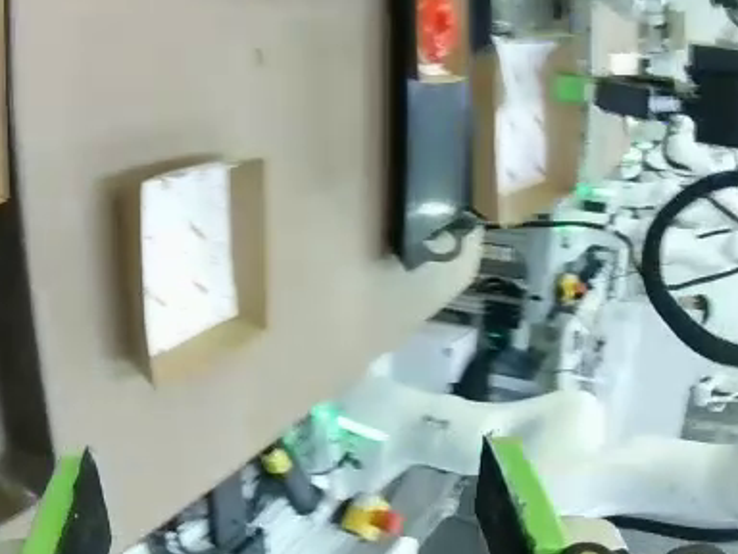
Determine the distance from the surface at (x=268, y=422) to the surface at (x=606, y=287).
1. 419 cm
2. 245 cm
2

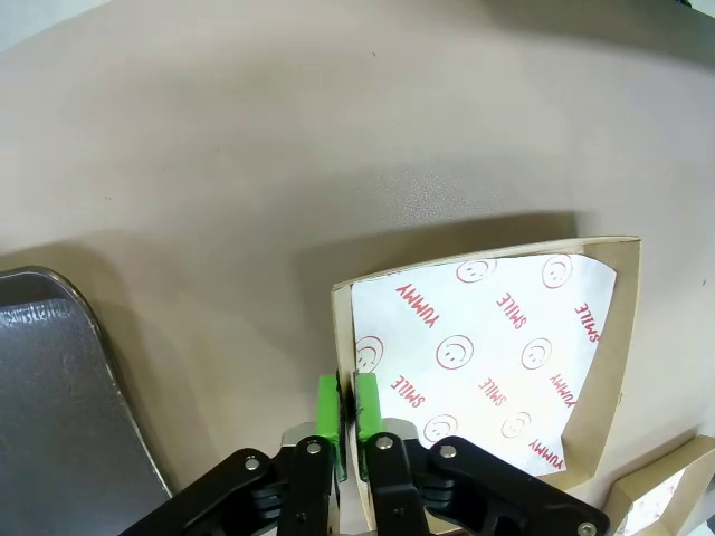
Determine the distance from the surface at (x=116, y=409) to the surface at (x=255, y=489).
1. 2 cm
2. 7 cm
3. 12 cm
4. 4 cm
3

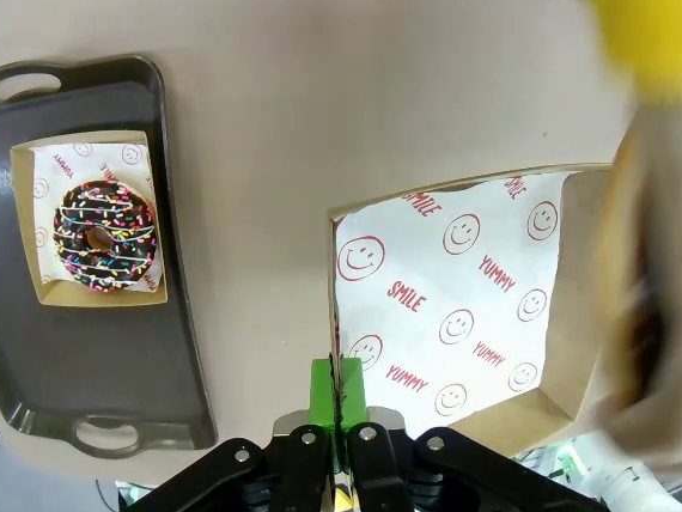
Determine the distance from the surface at (x=444, y=172) to the surface at (x=604, y=93).
1. 19 cm
2. 36 cm
1

